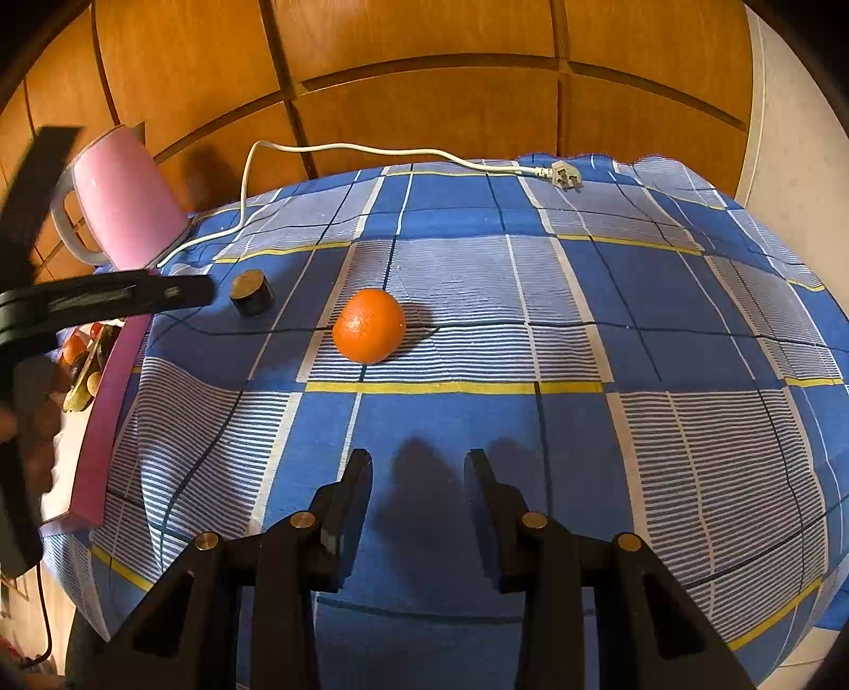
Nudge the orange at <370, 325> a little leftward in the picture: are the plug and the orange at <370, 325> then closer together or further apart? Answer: Further apart
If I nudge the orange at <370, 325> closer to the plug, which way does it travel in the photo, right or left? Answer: Right
